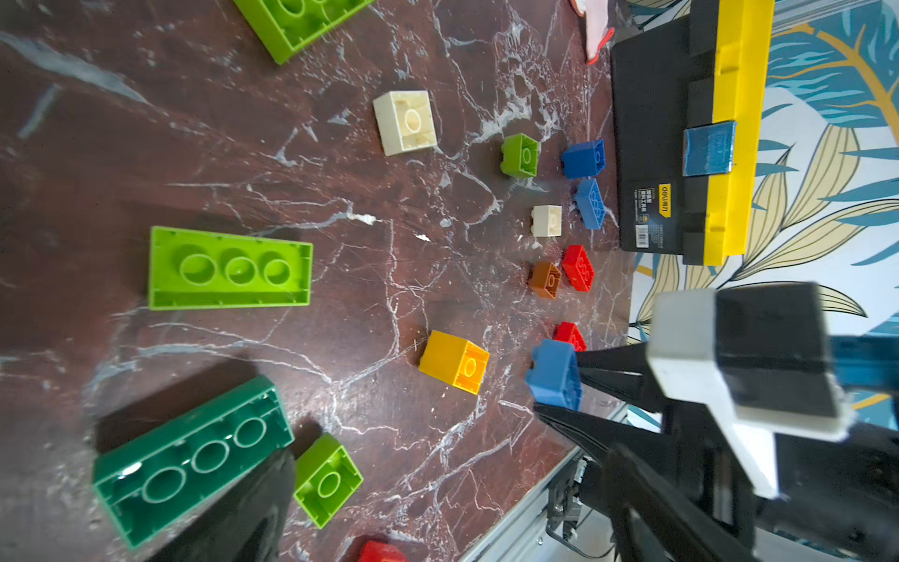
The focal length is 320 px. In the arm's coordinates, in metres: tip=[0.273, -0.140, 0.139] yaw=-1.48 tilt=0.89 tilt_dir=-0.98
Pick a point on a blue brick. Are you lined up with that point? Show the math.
Blue brick: at (554, 375)
Going straight down, the gripper lands at: (288, 360)
Error right in the picture ≈ 0.109 m
Error up in the picture ≈ -0.012 m
Picture right, in the arm's axes = (cos(yaw), sin(yaw)) = (cos(-1.48), sin(-1.48)) = (0.091, -0.996)
Picture up, in the arm's axes = (-sin(yaw), cos(yaw)) = (0.996, 0.091)
Move = error right × picture right + error up × picture up = 0.109 × (0.091, -0.996) + (-0.012) × (0.996, 0.091) = (-0.002, -0.110) m
Goal = tip + move = (0.273, -0.140) + (-0.002, -0.110) = (0.271, -0.250) m
Distance to move = √((-0.002)² + (-0.110)²) = 0.110 m
Lined up (within 0.02 m)? 0.110 ≥ 0.02, so no
